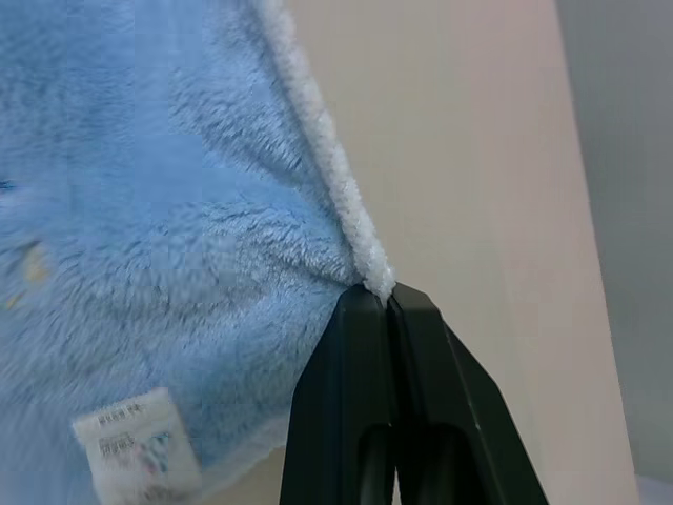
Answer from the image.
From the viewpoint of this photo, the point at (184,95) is 93 millimetres away.
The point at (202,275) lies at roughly 91 millimetres from the camera.
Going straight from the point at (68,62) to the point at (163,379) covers 71 millimetres.
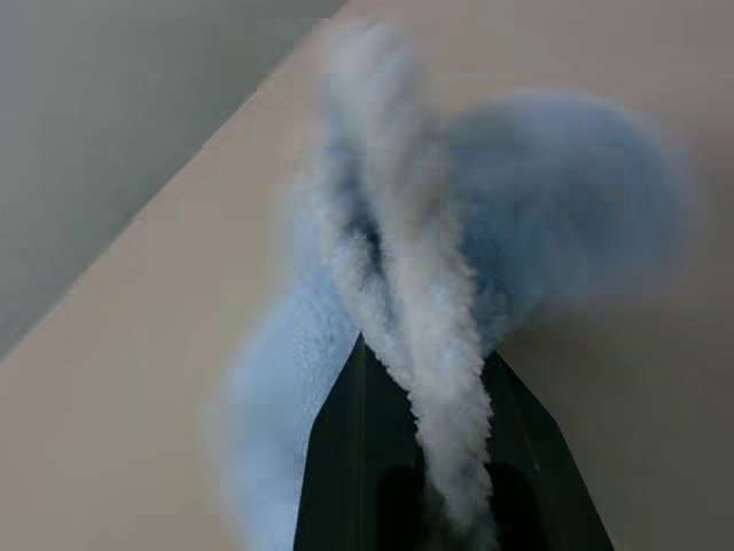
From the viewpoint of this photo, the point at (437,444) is 60 millimetres away.
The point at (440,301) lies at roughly 63 millimetres from the camera.
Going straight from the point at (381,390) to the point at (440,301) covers 15 millimetres.
